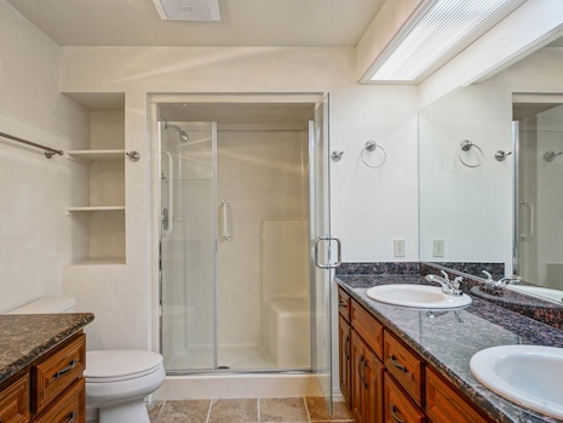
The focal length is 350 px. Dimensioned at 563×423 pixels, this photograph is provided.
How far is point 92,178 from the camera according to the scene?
268cm

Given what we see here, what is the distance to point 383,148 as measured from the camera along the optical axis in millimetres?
2474

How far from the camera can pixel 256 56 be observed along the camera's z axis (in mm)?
2383

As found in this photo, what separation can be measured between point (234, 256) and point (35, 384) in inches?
87.2

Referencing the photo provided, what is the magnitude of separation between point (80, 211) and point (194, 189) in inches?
33.6

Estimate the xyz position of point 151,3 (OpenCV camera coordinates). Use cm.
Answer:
(-71, -113, 185)

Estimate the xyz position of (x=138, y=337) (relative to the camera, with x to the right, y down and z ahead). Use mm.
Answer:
(-981, 862, 2315)

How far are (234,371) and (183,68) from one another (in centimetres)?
221

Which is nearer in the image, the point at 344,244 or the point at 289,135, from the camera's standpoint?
the point at 344,244

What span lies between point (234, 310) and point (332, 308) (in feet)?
4.00

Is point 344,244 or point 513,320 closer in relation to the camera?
point 513,320

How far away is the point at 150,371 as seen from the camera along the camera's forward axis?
1.89 meters

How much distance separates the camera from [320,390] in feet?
8.20

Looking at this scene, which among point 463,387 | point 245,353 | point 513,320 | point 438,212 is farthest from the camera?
point 245,353

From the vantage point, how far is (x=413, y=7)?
1580mm

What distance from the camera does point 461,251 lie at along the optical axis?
2084mm

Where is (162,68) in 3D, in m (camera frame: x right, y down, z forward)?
(-0.82, -0.98, 2.34)

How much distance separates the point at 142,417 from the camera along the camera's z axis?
1.90 metres

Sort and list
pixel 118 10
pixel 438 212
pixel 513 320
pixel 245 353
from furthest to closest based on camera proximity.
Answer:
pixel 245 353 → pixel 438 212 → pixel 118 10 → pixel 513 320

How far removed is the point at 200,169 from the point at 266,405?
180cm

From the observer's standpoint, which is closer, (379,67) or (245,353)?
(379,67)

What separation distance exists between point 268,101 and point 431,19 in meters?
1.13

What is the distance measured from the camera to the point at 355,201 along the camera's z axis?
2.45 metres
